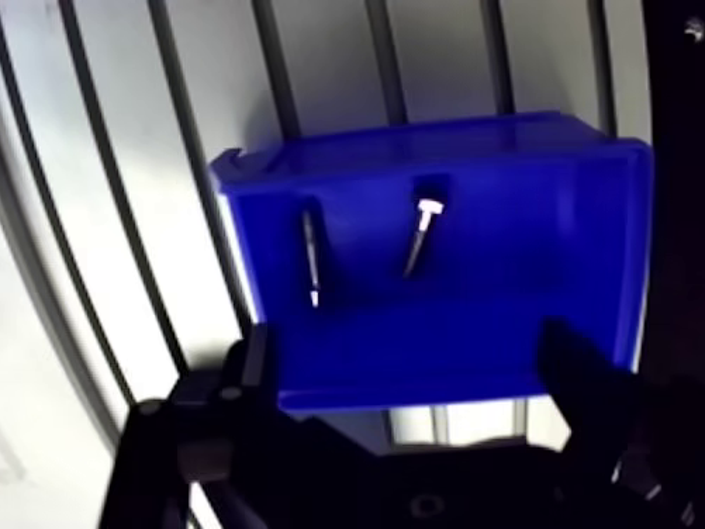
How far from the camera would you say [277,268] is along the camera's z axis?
0.25 m

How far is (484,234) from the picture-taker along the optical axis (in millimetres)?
259

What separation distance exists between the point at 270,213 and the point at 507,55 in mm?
130

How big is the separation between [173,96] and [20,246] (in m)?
0.14

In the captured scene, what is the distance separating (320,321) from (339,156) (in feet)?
0.33

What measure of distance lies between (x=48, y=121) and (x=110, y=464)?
0.25m

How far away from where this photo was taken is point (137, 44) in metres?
0.23

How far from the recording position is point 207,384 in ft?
0.98

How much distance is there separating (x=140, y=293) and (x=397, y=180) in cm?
15.9

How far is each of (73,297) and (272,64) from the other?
0.19 meters

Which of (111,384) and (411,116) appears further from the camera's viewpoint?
(111,384)

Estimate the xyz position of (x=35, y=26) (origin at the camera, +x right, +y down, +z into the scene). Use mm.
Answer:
(-163, -126, 227)

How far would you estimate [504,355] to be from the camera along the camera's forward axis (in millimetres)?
234

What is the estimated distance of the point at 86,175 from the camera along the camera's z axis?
0.26 metres

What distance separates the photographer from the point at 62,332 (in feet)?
1.01

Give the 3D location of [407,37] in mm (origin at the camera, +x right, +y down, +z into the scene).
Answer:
(25, -100, 223)

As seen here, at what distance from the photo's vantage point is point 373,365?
0.24 m

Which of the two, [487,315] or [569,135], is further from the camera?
[487,315]

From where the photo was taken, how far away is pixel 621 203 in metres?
0.18

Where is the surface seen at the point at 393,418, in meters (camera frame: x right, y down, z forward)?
(0.025, 0.093, 0.318)

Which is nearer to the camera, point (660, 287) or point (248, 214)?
point (248, 214)

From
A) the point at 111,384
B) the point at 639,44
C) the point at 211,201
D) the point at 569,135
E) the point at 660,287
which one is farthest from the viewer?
the point at 660,287

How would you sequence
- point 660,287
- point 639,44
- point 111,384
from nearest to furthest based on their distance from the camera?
point 639,44 → point 111,384 → point 660,287
